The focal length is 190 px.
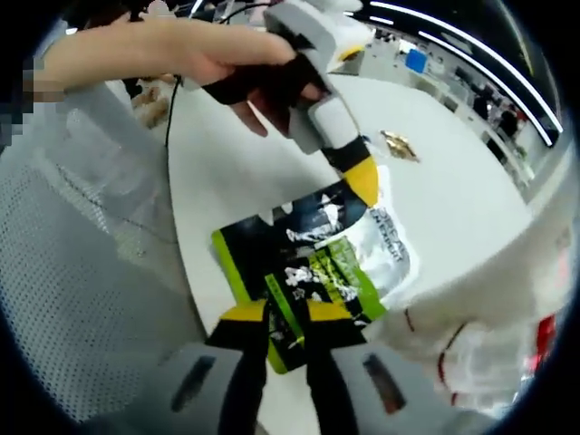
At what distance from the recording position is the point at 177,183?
0.174 m

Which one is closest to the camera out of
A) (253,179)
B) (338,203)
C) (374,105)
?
(338,203)

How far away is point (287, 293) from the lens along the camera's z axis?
121 mm

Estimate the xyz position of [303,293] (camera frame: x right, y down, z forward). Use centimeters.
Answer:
(1.1, 5.2, 12.2)

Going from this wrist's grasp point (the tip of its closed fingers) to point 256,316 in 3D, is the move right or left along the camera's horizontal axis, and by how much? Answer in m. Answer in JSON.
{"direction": "left", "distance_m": 0.027}

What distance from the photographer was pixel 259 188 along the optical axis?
17.7 centimetres

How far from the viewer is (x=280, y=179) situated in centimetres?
18.5

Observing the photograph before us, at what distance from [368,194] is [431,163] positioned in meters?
0.222

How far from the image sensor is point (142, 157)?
0.183 metres

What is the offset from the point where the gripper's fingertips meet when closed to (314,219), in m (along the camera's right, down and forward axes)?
(0.010, -0.053, 0.016)

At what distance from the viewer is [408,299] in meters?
0.127

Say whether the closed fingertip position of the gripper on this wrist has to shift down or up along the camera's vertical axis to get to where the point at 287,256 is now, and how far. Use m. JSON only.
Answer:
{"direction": "up", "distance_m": 0.027}

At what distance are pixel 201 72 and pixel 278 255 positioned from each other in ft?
0.475

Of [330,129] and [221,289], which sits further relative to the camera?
[221,289]

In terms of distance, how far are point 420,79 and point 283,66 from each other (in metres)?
2.919

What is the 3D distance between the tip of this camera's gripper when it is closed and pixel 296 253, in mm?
30

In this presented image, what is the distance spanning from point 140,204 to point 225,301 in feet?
0.462

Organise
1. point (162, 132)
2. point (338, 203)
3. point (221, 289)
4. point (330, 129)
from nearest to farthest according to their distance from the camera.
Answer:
point (330, 129) → point (221, 289) → point (338, 203) → point (162, 132)

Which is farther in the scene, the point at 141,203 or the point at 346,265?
the point at 141,203

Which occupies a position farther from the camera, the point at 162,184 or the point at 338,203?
the point at 162,184

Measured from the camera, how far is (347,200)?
0.492ft

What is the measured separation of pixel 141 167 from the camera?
0.594ft

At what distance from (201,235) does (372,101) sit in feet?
1.420

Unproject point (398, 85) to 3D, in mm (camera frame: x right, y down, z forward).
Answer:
(460, -538, 541)

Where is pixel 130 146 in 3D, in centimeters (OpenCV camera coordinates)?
(-18.2, -8.2, 15.6)

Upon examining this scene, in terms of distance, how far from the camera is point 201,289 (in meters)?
0.123

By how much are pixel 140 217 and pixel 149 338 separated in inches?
4.65
